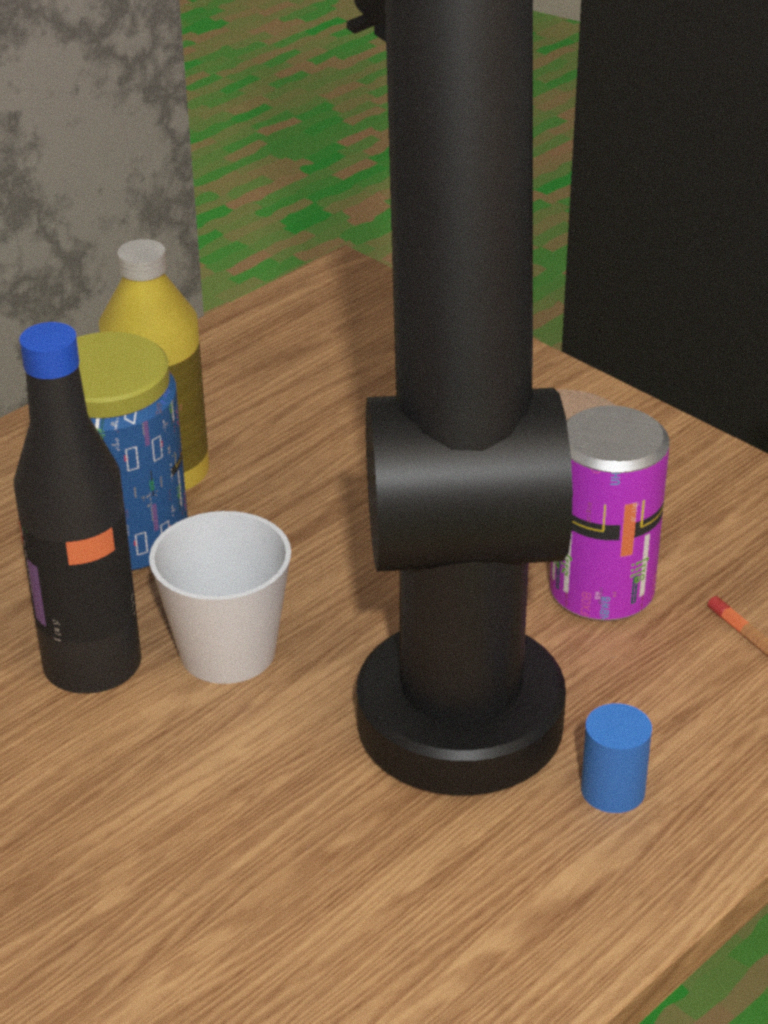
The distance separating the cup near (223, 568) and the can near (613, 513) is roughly 0.239 m.
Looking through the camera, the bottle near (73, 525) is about 1.064 m away.
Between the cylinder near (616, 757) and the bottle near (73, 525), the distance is 0.324 m.
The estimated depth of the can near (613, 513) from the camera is 1.132 m.
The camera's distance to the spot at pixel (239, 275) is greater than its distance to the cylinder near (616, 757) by 1.896 m.
